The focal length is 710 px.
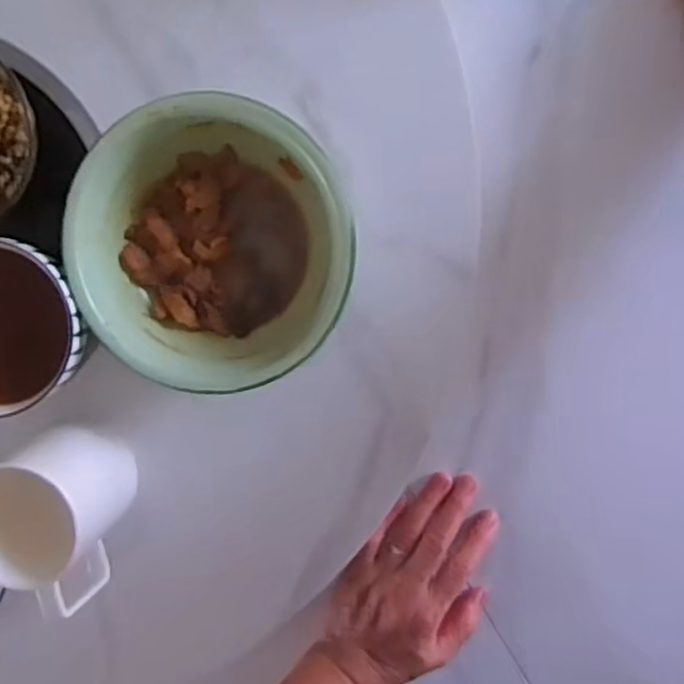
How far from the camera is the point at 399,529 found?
52.3 centimetres

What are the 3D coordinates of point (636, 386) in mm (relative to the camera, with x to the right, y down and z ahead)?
(196, 30, 481)

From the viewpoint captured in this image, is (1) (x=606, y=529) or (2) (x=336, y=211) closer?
(2) (x=336, y=211)

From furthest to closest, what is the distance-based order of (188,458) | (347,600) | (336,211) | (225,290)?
(188,458) → (347,600) → (225,290) → (336,211)

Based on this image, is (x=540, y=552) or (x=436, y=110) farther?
(x=540, y=552)

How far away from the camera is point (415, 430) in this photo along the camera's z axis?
48.6cm

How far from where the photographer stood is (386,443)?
1.604ft

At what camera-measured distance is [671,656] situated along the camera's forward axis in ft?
1.739

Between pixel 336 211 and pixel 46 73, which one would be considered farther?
pixel 46 73

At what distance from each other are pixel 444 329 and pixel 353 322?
0.202 feet

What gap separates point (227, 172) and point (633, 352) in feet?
0.956

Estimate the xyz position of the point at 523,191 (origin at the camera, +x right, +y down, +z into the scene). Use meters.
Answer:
(0.123, -0.103, 0.488)

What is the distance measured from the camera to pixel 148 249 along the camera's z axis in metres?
0.466

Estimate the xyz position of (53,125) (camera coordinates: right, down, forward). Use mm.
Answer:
(-196, -147, 474)

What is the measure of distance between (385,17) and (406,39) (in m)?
0.019

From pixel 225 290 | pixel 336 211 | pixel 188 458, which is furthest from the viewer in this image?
pixel 188 458

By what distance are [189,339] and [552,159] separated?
271mm

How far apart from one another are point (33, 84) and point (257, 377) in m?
0.251

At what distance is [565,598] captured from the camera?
1.823 feet

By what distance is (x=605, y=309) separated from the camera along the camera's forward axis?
1.581 feet

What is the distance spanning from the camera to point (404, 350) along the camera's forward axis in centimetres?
48.0

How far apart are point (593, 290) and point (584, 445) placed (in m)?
0.112

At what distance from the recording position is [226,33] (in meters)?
0.460
